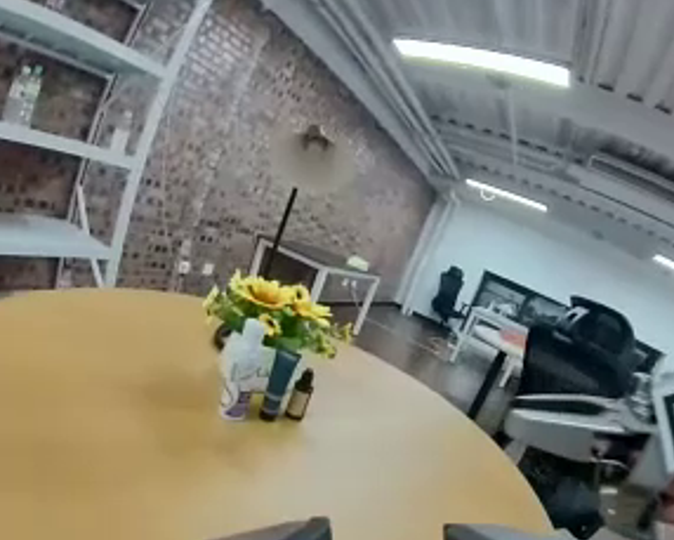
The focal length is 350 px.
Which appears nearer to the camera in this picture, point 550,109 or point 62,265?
point 62,265

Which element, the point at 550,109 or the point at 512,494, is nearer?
the point at 512,494

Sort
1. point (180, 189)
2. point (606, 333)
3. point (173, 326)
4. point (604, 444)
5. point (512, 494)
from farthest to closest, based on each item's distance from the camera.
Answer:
1. point (180, 189)
2. point (606, 333)
3. point (173, 326)
4. point (512, 494)
5. point (604, 444)

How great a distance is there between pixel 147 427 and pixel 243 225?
2903 millimetres

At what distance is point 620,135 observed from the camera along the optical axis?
2308 millimetres

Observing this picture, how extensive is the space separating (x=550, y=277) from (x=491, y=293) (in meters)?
0.923

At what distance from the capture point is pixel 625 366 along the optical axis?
2.727 ft

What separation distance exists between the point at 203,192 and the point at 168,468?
263.9 centimetres

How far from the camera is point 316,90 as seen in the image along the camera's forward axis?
10.789 feet

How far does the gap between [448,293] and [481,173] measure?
1.971 metres

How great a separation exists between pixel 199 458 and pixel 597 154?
4112 millimetres

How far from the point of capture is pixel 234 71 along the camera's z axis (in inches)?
99.65

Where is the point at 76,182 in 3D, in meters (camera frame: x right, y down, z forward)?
(-1.487, -0.550, 1.869)

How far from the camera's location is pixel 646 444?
180mm

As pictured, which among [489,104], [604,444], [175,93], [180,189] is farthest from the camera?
[489,104]

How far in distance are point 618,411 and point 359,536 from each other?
0.960 ft

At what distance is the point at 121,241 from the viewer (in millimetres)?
1650

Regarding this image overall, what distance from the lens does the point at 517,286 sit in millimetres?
4909

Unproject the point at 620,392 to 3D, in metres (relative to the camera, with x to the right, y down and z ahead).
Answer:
(0.835, 0.330, 0.804)

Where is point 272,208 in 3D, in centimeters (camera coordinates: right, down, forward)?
(-60.7, -58.1, 339.3)

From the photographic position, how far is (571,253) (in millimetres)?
4613

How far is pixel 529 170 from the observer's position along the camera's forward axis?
4.441 meters
